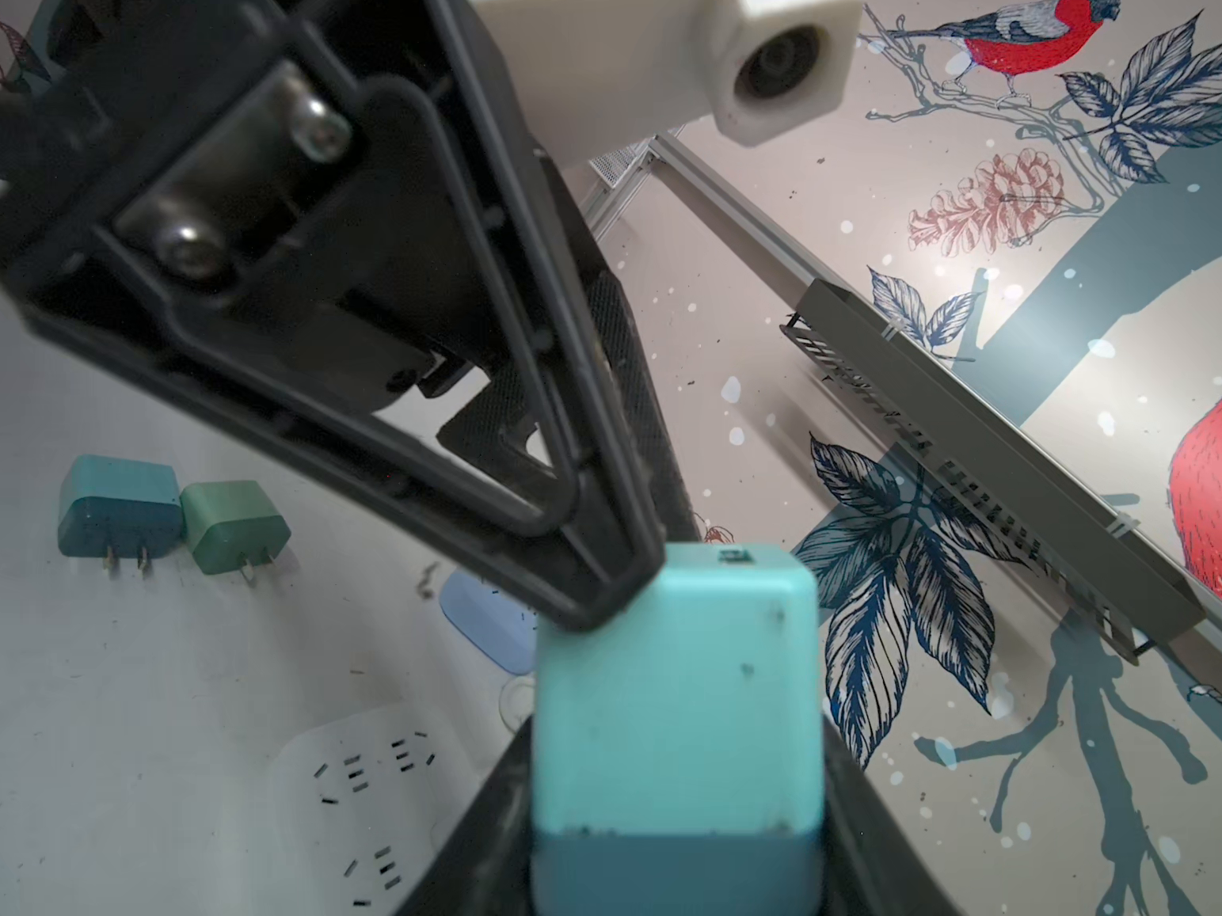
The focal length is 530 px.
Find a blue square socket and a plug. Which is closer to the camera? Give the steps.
Blue square socket: pixel (121, 508), depth: about 27.0 cm
Plug: pixel (237, 528), depth: about 30.9 cm
Compare the depths: 27.0 < 30.9
Answer: blue square socket
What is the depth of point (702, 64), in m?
0.114
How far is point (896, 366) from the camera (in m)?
0.489
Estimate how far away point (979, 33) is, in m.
0.667
